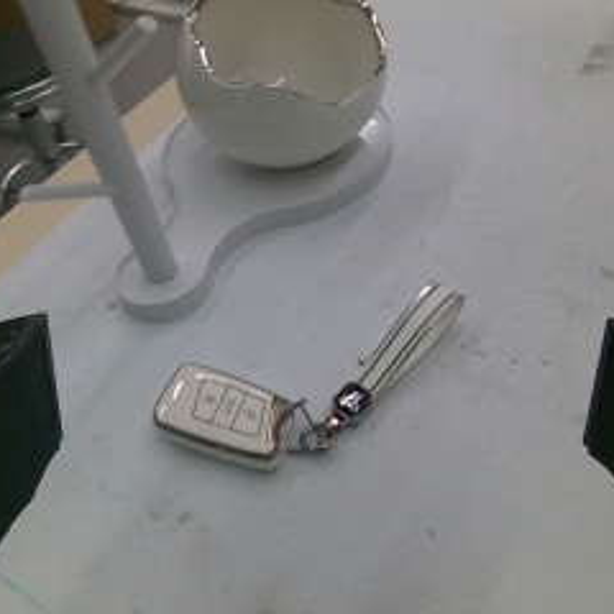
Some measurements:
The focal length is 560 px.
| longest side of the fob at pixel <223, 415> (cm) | 6 |
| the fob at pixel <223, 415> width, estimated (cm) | 4 |
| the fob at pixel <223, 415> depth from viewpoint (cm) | 26 |
